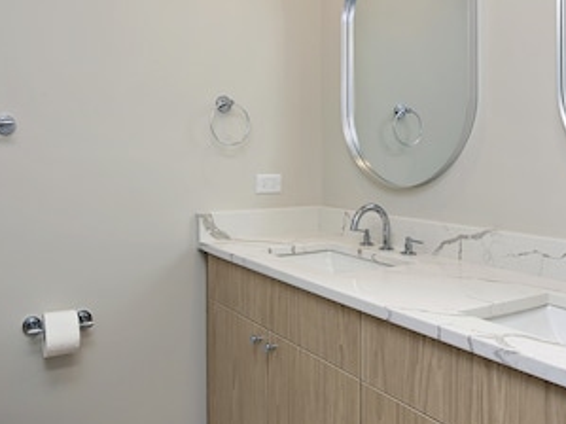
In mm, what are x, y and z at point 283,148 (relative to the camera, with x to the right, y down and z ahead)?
(-10, -272, 2285)

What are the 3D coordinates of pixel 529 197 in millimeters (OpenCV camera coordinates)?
(677, -49, 1628)

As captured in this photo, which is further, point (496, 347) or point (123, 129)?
point (123, 129)

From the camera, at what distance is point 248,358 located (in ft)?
6.14

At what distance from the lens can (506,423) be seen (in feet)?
3.52

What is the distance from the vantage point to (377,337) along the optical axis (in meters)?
1.33

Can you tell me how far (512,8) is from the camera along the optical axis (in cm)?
161

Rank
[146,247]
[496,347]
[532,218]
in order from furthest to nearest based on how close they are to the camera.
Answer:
[146,247]
[532,218]
[496,347]

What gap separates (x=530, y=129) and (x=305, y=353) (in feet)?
2.90

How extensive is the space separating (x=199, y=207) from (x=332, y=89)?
2.47 ft

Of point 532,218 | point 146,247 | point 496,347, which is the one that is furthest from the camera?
point 146,247

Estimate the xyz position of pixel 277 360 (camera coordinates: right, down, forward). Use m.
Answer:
(-0.03, 0.44, 1.71)

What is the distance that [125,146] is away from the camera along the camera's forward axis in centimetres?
192

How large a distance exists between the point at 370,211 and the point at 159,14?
3.53 ft

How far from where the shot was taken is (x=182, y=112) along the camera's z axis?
2.02 metres

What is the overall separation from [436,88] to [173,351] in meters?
1.35

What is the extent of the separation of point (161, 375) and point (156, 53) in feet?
3.96

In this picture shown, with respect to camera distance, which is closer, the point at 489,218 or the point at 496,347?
the point at 496,347

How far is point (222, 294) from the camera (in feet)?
6.62

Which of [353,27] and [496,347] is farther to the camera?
[353,27]

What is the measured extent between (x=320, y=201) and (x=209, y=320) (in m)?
0.70

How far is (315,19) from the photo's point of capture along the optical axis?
2325 millimetres

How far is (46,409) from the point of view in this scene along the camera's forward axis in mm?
1862
